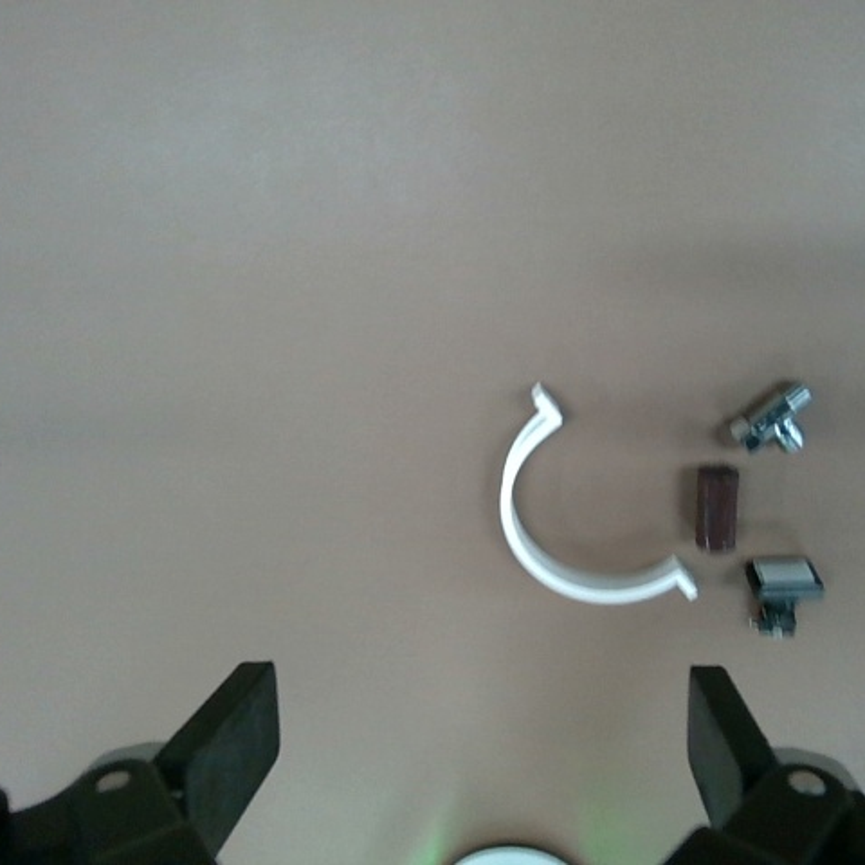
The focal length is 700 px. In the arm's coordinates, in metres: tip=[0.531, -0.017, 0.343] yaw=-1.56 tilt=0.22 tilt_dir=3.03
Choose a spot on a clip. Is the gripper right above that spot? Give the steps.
Clip: at (536, 563)
Where the gripper would land: (523, 379)
Error right in the image ≈ 0.007 m
Error up in the image ≈ -0.138 m
Image right, in the arm's axes = (cos(yaw), sin(yaw)) = (cos(-1.56), sin(-1.56)) = (0.011, -1.000)
Image up, in the arm's axes = (-sin(yaw), cos(yaw)) = (1.000, 0.011)
Move = error right × image right + error up × image up = 0.007 × (0.011, -1.000) + (-0.138) × (1.000, 0.011) = (-0.138, -0.009) m
Goal = tip + move = (0.531, -0.017) + (-0.138, -0.009) = (0.393, -0.026) m
Distance to move = √((-0.138)² + (-0.009)²) = 0.138 m
Lined up (within 0.02 m)? 0.138 ≥ 0.02, so no
